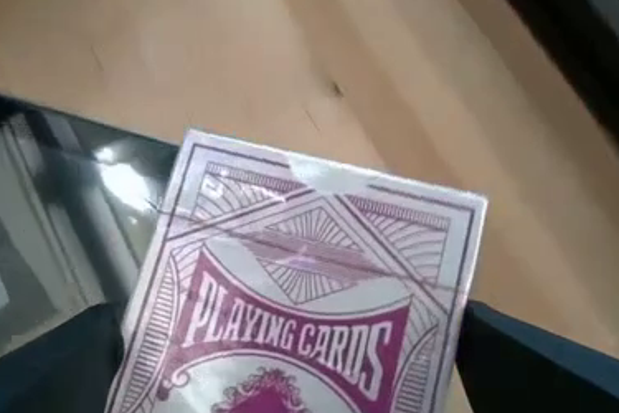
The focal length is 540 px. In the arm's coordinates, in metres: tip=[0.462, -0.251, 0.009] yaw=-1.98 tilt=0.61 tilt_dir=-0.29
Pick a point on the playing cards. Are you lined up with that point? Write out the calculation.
Playing cards: pixel (284, 344)
Where the gripper would land if lowered straight down: (288, 329)
Gap right in the image ≈ -0.001 m
Gap up in the image ≈ -0.004 m
Image right, in the arm's axes = (cos(yaw), sin(yaw)) = (cos(-1.98), sin(-1.98)) = (-0.398, -0.917)
Image up, in the arm's axes = (-sin(yaw), cos(yaw)) = (0.917, -0.398)
Move = gap right × image right + gap up × image up = -0.001 × (-0.398, -0.917) + (-0.004) × (0.917, -0.398) = (-0.003, 0.003) m
New position = tip + move = (0.462, -0.251) + (-0.003, 0.003) = (0.459, -0.248) m
Distance to move = √((-0.003)² + 0.003²) = 0.004 m
Lined up (within 0.02 m)? 0.004 < 0.02, so yes
